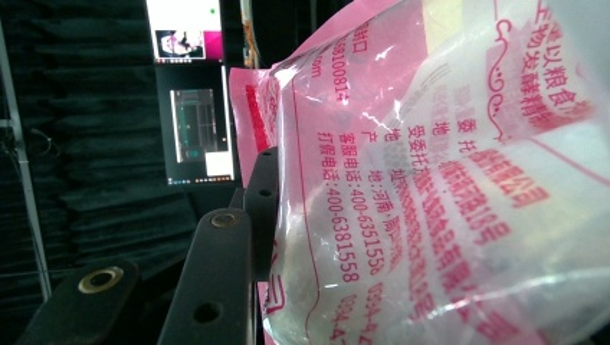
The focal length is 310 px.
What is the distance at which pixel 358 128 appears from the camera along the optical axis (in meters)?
0.090

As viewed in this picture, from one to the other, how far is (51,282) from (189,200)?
1176 millimetres

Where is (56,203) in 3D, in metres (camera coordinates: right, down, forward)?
(-1.800, 0.222, 2.244)

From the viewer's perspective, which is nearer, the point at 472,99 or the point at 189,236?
the point at 472,99

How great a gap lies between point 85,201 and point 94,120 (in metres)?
0.604

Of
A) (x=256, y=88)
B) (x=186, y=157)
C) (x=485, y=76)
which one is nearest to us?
(x=485, y=76)

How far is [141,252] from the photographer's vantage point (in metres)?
2.381

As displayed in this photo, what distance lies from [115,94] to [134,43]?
389mm

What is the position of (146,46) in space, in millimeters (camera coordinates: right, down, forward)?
(-1114, -884, 2172)

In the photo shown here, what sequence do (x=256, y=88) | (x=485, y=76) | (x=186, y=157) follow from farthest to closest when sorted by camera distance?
(x=186, y=157) > (x=256, y=88) > (x=485, y=76)

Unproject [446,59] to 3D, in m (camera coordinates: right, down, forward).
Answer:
(0.038, -0.031, 0.084)

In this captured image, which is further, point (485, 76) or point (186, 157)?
point (186, 157)

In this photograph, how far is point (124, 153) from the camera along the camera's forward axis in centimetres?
229.6

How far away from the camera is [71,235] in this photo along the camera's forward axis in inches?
89.87

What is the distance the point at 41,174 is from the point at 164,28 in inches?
54.06

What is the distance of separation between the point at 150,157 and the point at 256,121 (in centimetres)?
246.3

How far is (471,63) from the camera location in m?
0.081

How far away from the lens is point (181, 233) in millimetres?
2412

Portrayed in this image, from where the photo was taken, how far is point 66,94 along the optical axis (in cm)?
219.4

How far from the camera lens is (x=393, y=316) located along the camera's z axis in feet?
0.200

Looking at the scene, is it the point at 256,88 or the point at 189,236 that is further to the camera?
the point at 189,236

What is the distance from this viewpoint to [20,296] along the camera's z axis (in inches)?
90.14

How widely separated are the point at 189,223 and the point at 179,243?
6.93 inches
